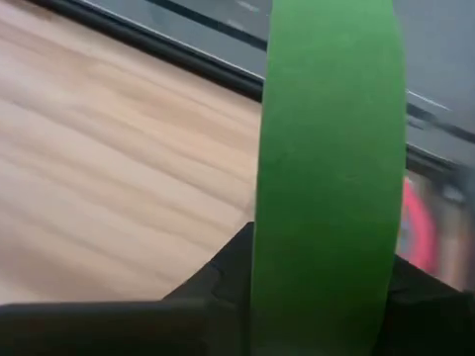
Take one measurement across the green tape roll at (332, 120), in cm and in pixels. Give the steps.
Real size ≈ 2.7 cm
Edges: (258, 173), (402, 182)
Size in the image = √((402 - 258)² + (182 - 173)²) = 144 px
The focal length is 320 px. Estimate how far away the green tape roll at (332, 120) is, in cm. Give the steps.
Depth = focal length · real size / size in the image = 320 · 2.7 / 144 = 6.0 cm
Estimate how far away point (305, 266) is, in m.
0.062
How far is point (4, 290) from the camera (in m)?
0.260
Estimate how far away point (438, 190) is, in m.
0.359
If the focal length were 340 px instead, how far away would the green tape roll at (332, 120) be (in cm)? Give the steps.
Depth = focal length · real size / size in the image = 340 · 2.7 / 144 = 6.4 cm
